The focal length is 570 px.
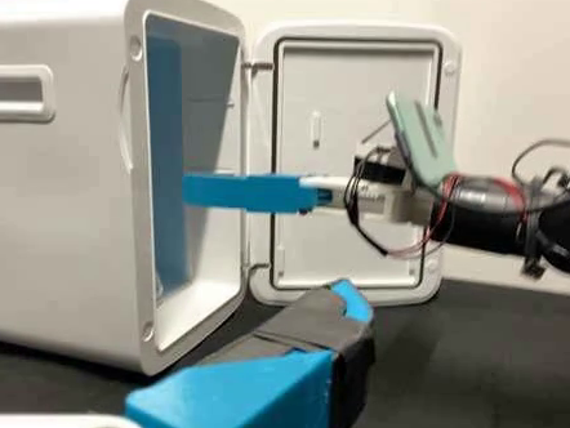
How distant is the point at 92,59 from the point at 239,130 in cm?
27.2

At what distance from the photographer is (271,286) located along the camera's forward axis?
75.1 cm

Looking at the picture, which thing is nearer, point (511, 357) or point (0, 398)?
point (0, 398)

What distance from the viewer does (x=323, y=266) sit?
0.764 meters

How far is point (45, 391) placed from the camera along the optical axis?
501mm

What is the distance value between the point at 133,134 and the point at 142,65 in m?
0.055

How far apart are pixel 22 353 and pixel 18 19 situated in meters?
0.320

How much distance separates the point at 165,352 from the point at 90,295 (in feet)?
0.293

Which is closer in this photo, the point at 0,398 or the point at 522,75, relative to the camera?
the point at 0,398

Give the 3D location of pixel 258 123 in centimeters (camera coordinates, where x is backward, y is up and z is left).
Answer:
(-70.8, 11.1, 3.3)

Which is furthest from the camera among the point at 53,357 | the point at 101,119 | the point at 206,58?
the point at 206,58

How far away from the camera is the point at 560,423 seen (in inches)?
19.97

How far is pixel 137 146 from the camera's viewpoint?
451 millimetres

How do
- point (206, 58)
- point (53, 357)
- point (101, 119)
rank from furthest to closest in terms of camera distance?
point (206, 58), point (53, 357), point (101, 119)

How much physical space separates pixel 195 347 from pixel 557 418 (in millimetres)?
349

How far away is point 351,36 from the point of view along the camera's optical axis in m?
0.691

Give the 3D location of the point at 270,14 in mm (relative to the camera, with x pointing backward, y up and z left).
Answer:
(-890, 300, 23)

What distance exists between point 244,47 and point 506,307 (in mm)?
483

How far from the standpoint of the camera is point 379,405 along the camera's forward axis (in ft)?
1.706

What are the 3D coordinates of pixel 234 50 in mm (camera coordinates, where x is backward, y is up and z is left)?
(-675, 188, 59)

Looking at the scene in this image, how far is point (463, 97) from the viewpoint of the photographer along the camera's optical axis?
0.845m

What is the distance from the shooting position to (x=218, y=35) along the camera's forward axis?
648mm

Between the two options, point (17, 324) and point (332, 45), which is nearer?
point (17, 324)
